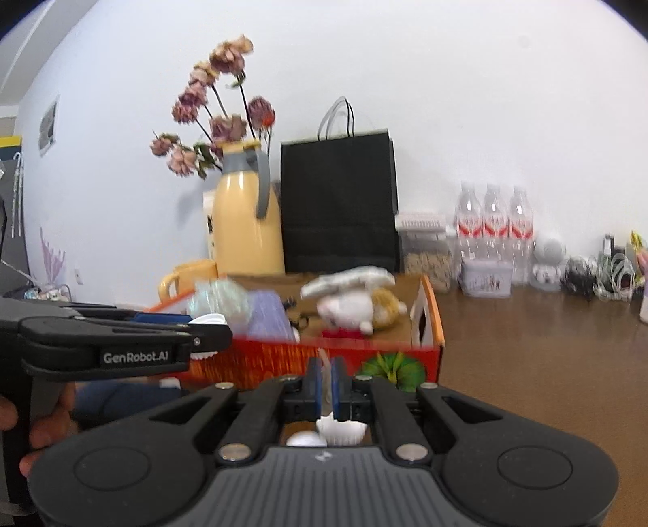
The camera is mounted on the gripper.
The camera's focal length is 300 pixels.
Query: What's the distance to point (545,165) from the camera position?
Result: 0.524m.
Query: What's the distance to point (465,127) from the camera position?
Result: 0.567m.
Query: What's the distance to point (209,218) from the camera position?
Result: 0.639m.
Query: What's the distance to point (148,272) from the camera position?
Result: 1.018m.
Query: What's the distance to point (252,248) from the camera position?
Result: 0.547m.
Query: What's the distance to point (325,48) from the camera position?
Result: 0.602m.
